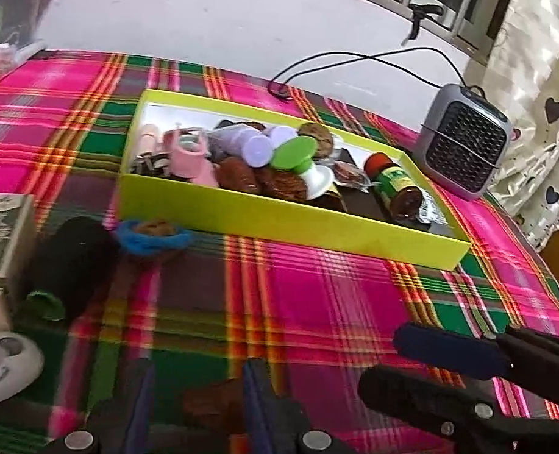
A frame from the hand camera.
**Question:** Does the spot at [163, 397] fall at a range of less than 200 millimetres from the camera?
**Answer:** Yes.

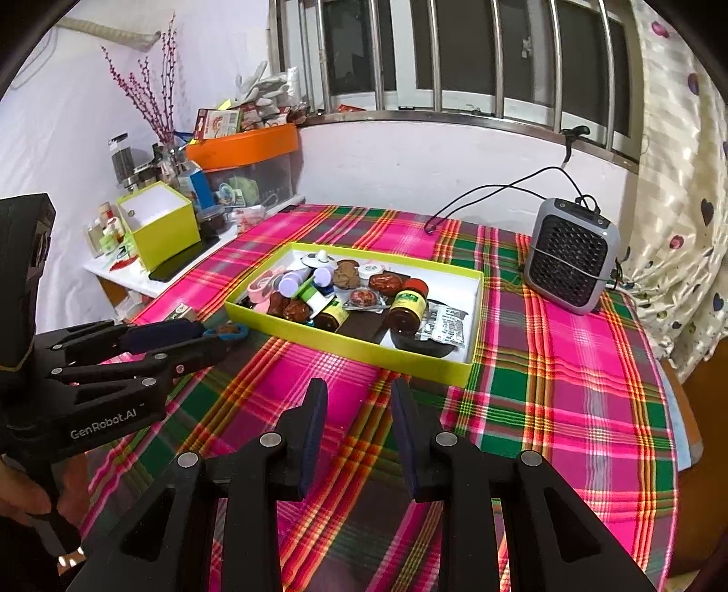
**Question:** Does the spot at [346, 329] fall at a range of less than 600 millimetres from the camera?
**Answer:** Yes.

